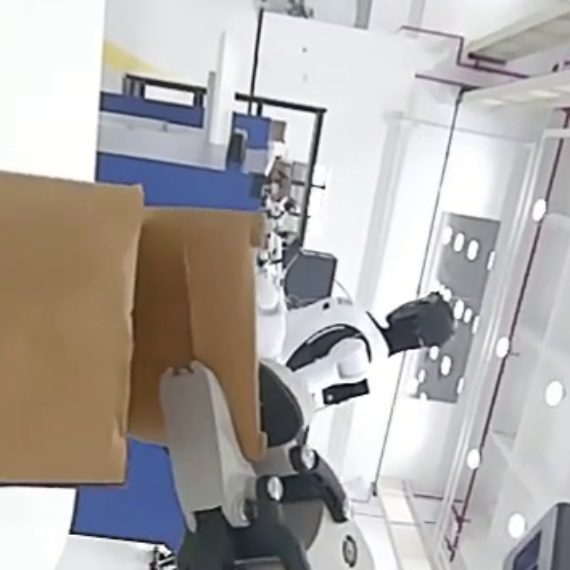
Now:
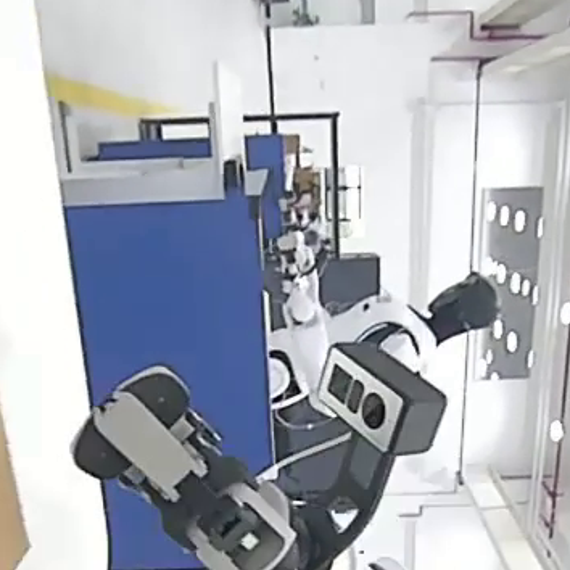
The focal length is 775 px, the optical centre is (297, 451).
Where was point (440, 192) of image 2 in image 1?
[401, 207]
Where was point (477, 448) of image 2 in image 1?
[395, 462]
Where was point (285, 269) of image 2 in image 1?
[259, 254]
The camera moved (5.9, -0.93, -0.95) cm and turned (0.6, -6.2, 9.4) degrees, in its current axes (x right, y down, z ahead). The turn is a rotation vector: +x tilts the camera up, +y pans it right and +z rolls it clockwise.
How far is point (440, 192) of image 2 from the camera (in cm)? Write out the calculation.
Match in image 1: (401, 207)
Lens distortion: small
With the camera's turn undone = (401, 207) rotated by (-0.6, 6.2, -9.4) degrees = (445, 191)
Parallax in x = 445 - 440 = 5 px, too small to triangulate
Depth ≈ 707.8 cm
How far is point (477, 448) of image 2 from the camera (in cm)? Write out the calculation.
Match in image 1: (395, 462)
Lens distortion: small
With the camera's turn undone = (395, 462) rotated by (-0.6, 6.2, -9.4) degrees = (483, 447)
Parallax in x = 483 - 477 = 6 px, too small to triangulate
Depth ≈ 755.1 cm
